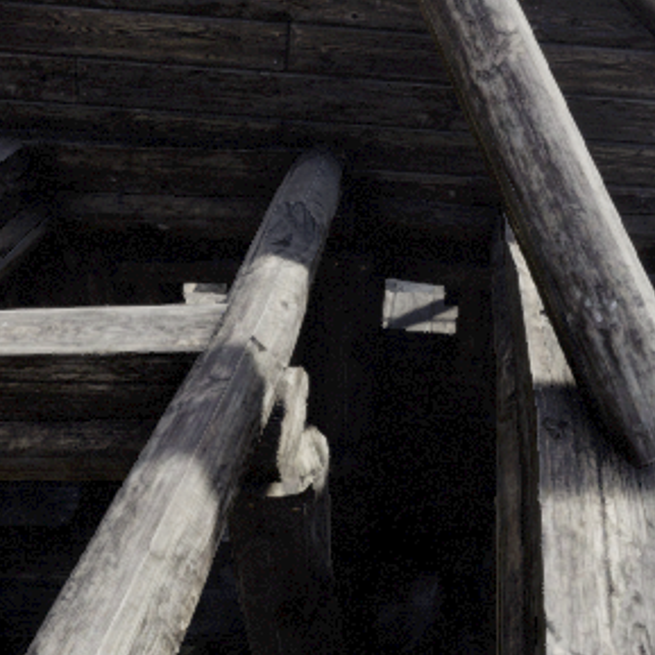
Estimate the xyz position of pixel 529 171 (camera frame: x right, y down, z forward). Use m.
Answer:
(0.85, -0.66, 2.90)

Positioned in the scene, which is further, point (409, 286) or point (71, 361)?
point (409, 286)

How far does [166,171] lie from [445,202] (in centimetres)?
212

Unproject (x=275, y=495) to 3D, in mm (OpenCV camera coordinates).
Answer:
(-220, 820, 3915)

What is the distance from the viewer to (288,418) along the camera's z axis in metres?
3.78

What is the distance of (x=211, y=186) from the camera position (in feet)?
18.9

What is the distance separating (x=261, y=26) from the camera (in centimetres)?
513

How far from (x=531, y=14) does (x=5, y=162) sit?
12.5ft

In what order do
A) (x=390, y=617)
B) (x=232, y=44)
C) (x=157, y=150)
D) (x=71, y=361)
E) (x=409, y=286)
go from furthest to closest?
(x=409, y=286) > (x=390, y=617) > (x=157, y=150) > (x=232, y=44) > (x=71, y=361)

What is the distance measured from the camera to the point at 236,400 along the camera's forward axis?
3.21 m

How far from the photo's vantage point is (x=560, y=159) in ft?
9.42

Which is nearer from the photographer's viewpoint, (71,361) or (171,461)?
(171,461)

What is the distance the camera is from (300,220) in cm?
463

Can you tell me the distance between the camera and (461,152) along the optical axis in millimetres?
5359

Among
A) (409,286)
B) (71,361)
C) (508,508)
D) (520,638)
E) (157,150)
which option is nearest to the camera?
(520,638)

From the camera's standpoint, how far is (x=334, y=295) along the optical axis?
621 cm

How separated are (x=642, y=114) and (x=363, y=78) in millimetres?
2088

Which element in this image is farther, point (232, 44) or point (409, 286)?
point (409, 286)

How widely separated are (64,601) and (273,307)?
62.6 inches

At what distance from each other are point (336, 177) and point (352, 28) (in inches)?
41.8

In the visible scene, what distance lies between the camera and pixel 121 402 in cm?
371

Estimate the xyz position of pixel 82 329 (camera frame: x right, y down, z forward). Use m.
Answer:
(-1.09, -0.02, 3.72)

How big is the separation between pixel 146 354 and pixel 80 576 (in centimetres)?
115
